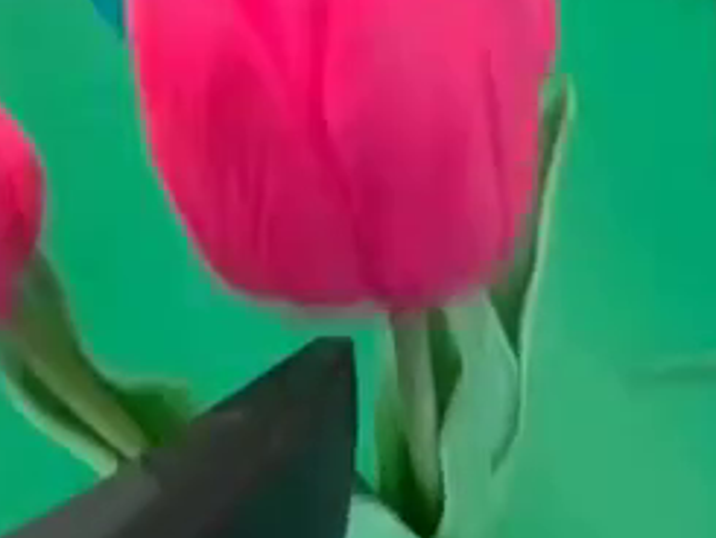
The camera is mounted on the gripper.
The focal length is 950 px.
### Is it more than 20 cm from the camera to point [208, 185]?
No.

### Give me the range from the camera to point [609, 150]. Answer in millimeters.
461

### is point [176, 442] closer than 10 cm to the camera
Yes.

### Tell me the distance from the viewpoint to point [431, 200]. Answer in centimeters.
10.6

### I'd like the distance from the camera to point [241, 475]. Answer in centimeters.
7.4

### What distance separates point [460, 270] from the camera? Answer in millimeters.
113

